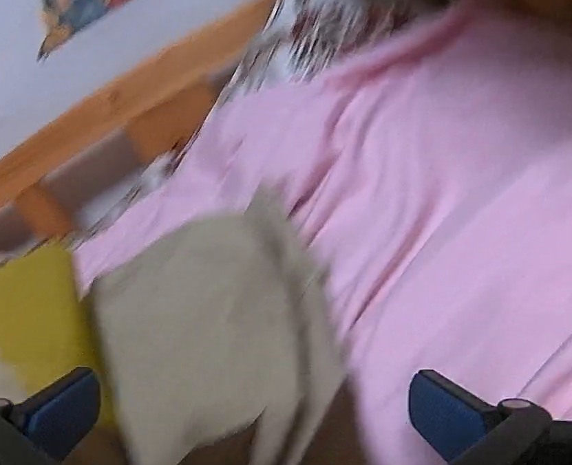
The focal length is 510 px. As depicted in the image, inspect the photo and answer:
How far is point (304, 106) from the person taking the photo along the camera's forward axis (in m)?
0.362

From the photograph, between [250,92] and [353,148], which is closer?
[353,148]

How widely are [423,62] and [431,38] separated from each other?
0.070 ft

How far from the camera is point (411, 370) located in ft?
0.640

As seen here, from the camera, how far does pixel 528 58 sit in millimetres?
279

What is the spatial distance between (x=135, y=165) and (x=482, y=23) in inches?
18.74

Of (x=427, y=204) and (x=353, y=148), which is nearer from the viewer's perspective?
(x=427, y=204)

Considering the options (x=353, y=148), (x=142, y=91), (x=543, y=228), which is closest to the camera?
(x=543, y=228)

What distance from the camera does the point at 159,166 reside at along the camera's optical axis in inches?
23.63

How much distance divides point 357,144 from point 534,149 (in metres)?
0.125

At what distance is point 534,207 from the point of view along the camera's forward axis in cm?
19.9

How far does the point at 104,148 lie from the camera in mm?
634

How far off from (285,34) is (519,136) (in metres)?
0.272

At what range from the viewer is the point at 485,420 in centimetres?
9.4

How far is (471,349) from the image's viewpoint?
17.9cm

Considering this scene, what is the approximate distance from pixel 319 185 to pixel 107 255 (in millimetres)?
284

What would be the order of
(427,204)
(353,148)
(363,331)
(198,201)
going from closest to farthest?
(363,331) → (427,204) → (353,148) → (198,201)

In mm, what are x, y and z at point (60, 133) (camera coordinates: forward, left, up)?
(596, 285, 129)

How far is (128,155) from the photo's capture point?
0.643 meters

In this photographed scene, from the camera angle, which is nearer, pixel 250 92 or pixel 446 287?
pixel 446 287

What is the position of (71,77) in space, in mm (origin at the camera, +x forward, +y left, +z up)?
(637, 292, 217)

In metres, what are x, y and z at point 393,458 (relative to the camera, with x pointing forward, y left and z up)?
(0.168, -0.040, -0.081)

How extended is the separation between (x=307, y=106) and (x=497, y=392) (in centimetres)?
25.6
